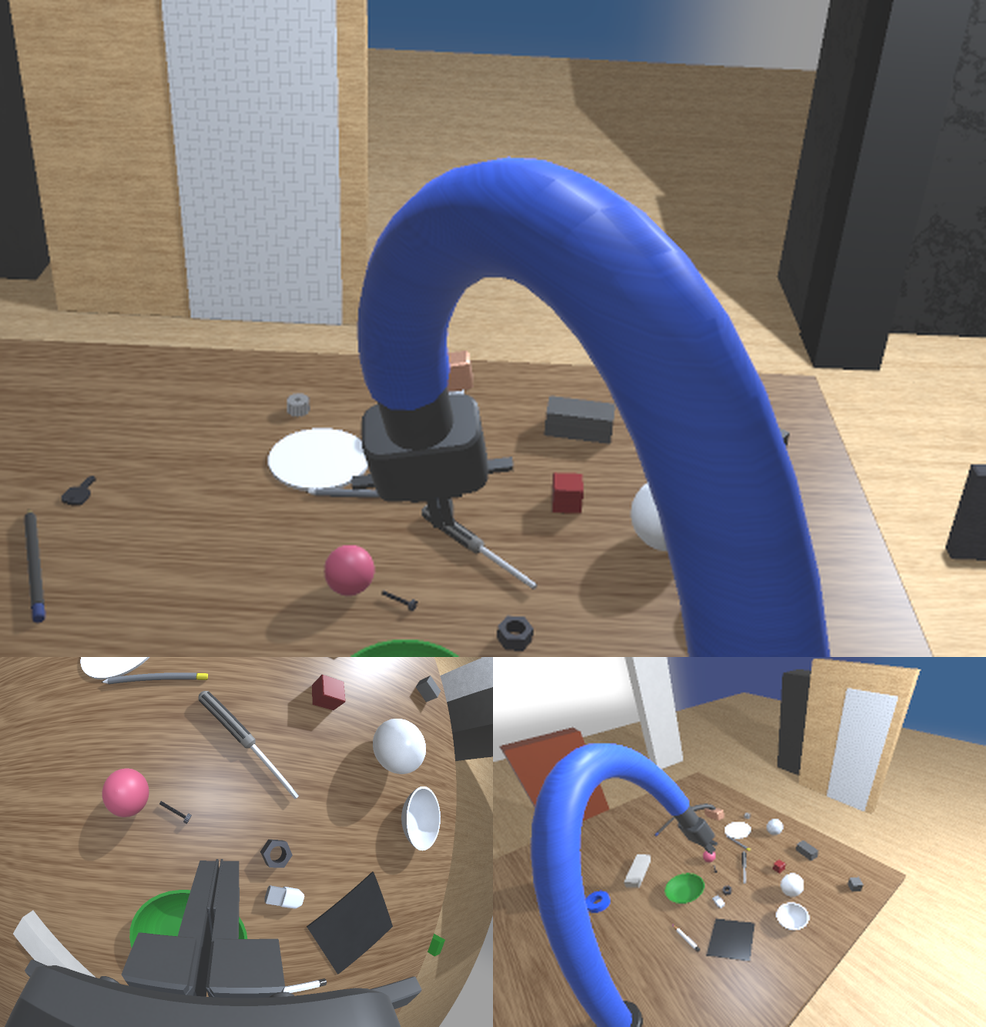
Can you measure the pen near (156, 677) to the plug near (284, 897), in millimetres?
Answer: roughly 262 millimetres
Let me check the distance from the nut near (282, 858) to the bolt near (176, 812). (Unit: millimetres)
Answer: roughly 111 millimetres
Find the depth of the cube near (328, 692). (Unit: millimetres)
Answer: roughly 191 millimetres
